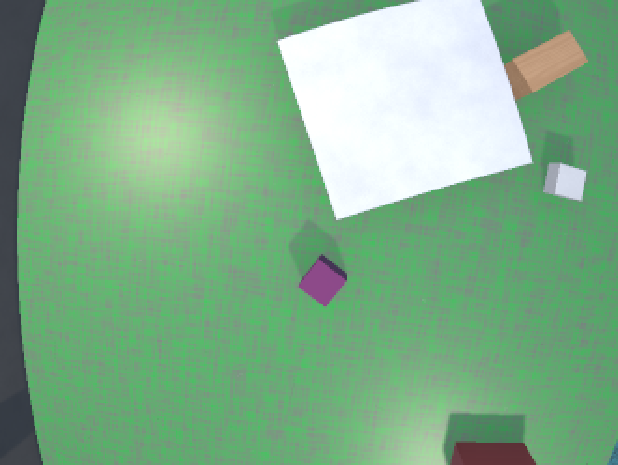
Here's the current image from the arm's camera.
Report the depth value at the block located at (564, 182).
Answer: 37.3 centimeters
Report the depth value at the cube located at (323, 281).
Answer: 40.3 centimeters
Report the depth value at the box located at (406, 101).
Answer: 37.8 centimeters
Report the depth value at pixel (575, 45).
Answer: 33.7 centimeters
Report the depth value at pixel (182, 232).
Answer: 44.4 centimeters
Report the depth value at pixel (430, 60).
Answer: 37.2 centimeters
60 centimeters — is pixel (562, 253) closer than that to the camera?
Answer: yep
